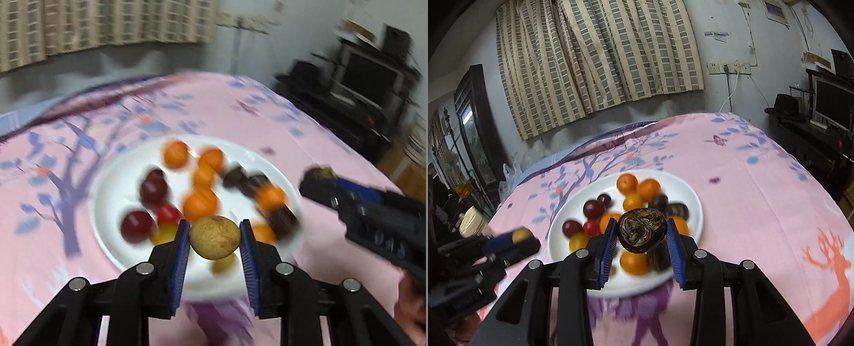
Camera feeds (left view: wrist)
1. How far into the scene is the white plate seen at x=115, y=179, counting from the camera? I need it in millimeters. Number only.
275
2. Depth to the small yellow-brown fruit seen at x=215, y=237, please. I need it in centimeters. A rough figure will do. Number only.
11
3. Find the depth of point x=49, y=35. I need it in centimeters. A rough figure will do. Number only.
57
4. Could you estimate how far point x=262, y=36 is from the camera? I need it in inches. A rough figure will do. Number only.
44
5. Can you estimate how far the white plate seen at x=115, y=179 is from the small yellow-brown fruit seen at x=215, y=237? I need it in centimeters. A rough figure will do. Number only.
21
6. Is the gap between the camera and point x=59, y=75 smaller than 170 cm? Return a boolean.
True
